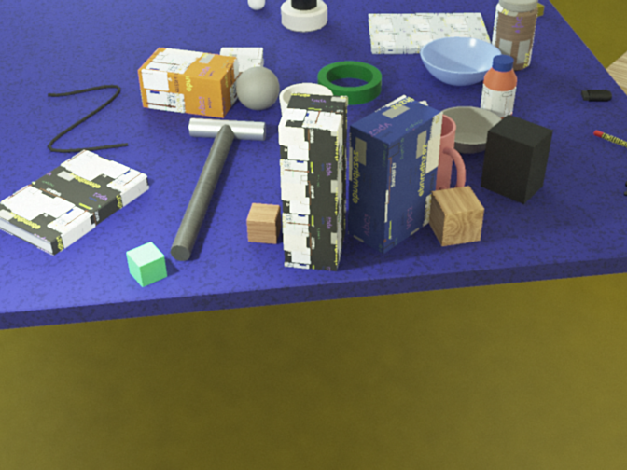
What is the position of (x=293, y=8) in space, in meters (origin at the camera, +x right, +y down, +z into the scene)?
(-0.036, -0.408, 1.575)

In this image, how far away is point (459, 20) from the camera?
1589 mm

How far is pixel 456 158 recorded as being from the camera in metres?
1.091

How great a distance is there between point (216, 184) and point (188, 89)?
203 mm

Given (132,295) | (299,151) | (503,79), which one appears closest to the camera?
(299,151)

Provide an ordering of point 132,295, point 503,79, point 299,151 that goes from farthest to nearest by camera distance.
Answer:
point 503,79 → point 132,295 → point 299,151

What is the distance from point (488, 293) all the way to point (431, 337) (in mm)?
241

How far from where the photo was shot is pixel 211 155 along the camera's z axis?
1.217 metres

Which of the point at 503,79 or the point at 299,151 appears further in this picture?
the point at 503,79

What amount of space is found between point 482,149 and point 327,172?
0.350 metres

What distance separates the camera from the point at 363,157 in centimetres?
102.3

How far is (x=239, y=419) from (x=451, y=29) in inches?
40.69

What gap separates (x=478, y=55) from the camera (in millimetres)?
1455

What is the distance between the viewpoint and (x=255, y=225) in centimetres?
108.4

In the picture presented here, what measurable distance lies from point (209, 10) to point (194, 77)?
394 mm

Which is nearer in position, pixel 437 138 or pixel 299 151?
pixel 299 151

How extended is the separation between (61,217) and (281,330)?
4.042ft

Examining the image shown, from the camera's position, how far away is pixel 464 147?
1225 mm

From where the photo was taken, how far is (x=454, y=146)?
4.039 feet

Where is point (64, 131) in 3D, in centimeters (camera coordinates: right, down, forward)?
(-37.3, -15.6, 130.9)

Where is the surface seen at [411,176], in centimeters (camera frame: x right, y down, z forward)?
(11.8, -7.0, 104.9)

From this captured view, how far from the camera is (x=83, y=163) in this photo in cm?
121.0
